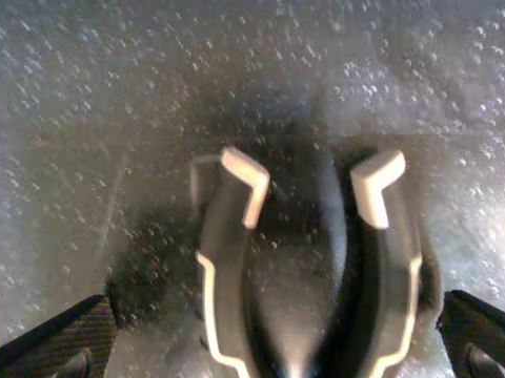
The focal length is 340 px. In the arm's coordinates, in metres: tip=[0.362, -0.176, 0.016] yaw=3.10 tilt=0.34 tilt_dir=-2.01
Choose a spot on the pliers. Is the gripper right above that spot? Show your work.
Pliers: pixel (229, 242)
Spot straight below the gripper: (269, 311)
Offset right in the image: about -0.010 m
Offset up in the image: about 0.026 m
Image right, in the arm's axes = (cos(yaw), sin(yaw)) = (cos(3.10), sin(3.10)) = (-0.999, 0.042)
Image up, in the arm's axes = (-sin(yaw), cos(yaw)) = (-0.042, -0.999)
Move = offset right * image right + offset up * image up = -0.010 * (-0.999, 0.042) + 0.026 * (-0.042, -0.999) = (0.009, -0.026) m
New position = tip + move = (0.362, -0.176) + (0.009, -0.026) = (0.371, -0.202) m
Distance to move = sqrt(0.009^2 + (-0.026)^2) = 0.028 m
Lined up (within 0.02 m)? 0.028 >= 0.02, so no
